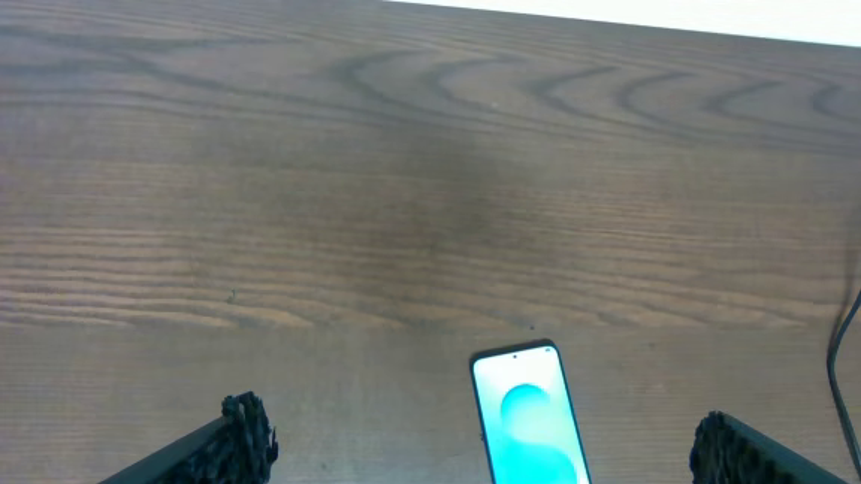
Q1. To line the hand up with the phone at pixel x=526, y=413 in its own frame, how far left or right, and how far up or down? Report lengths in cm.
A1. Right: 3.6 cm, down: 20.0 cm.

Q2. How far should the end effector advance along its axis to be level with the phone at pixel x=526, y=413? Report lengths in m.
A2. 0.225 m.

